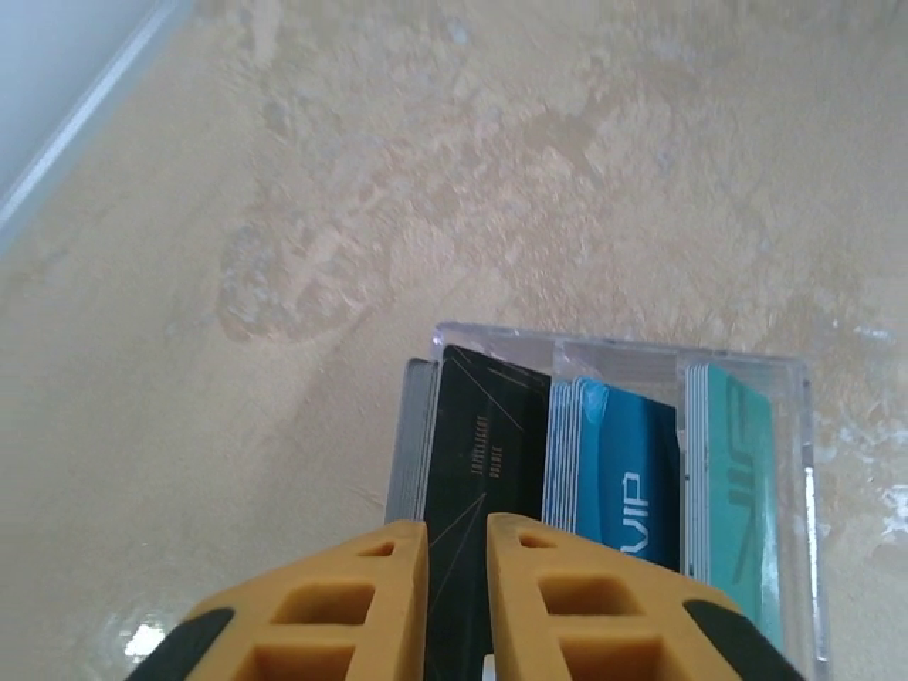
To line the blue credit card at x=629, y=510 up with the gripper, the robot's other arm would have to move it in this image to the left.
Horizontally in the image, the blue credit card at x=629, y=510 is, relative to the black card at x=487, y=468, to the right.
